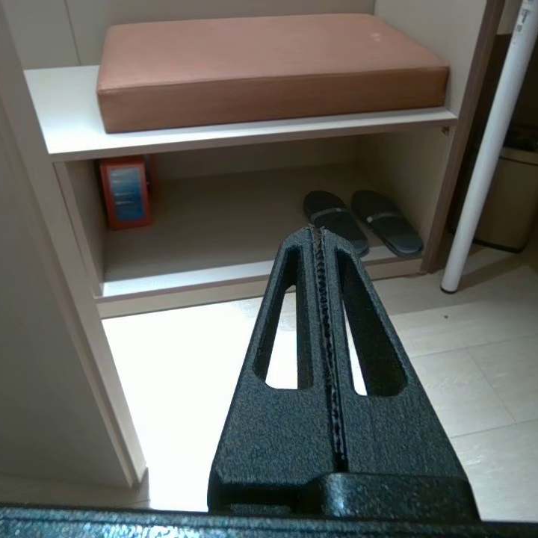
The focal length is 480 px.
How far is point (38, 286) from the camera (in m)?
0.530
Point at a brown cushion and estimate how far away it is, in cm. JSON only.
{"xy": [211, 72], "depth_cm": 92.7}
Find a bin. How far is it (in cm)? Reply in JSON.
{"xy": [533, 148], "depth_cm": 119.6}
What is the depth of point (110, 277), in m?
1.173
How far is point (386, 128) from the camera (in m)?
0.977
